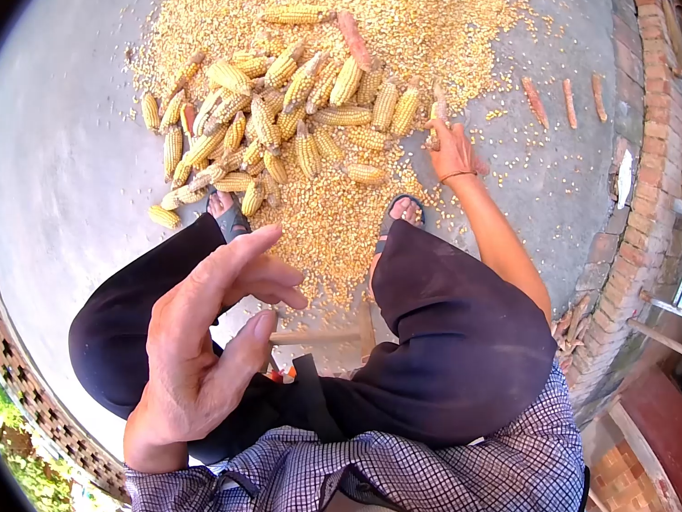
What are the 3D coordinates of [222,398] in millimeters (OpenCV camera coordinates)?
(-65, 74, 125)

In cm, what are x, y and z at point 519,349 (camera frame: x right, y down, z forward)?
(12.7, 6.9, 16.5)

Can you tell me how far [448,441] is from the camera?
0.22m

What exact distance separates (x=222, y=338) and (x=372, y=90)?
77.5 cm

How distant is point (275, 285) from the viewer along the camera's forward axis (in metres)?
0.17

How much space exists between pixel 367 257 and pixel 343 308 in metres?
0.16

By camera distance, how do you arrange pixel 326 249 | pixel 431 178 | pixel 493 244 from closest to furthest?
1. pixel 493 244
2. pixel 431 178
3. pixel 326 249

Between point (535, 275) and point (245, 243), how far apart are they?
349 millimetres

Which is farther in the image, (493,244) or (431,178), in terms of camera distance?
(431,178)

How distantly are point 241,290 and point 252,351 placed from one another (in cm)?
4.1

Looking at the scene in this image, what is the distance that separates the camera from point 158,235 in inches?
25.14

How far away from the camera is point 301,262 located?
2.161ft

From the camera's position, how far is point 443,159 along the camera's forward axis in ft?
1.44

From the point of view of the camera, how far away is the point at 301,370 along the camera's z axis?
379 mm

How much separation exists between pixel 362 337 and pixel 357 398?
25.3 centimetres

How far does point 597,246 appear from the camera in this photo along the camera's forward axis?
0.64 metres

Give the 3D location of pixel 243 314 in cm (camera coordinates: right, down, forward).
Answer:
(-27.1, 16.0, 72.9)

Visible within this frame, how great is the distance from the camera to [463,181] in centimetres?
41.0

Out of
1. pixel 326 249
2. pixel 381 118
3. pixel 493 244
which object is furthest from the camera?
pixel 326 249

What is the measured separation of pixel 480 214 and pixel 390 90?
28.5 cm

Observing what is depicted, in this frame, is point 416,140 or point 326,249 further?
point 326,249

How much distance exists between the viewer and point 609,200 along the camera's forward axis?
1.818ft
